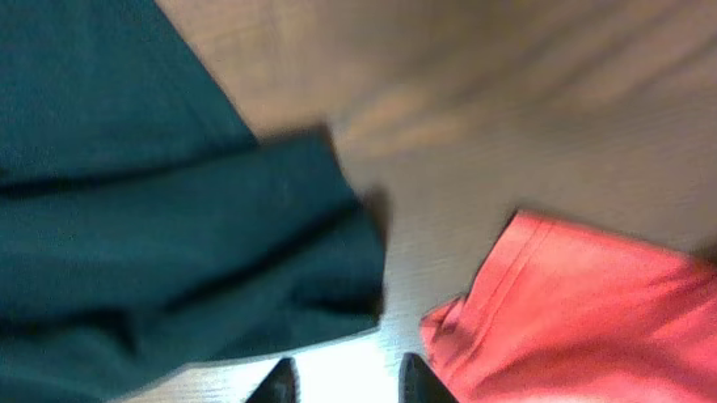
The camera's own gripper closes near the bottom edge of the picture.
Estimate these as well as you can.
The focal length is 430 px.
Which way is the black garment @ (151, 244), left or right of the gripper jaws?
Left!
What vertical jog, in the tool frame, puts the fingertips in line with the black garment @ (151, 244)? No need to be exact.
Go 4 cm down.
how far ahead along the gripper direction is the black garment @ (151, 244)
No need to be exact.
Estimated 16 cm.
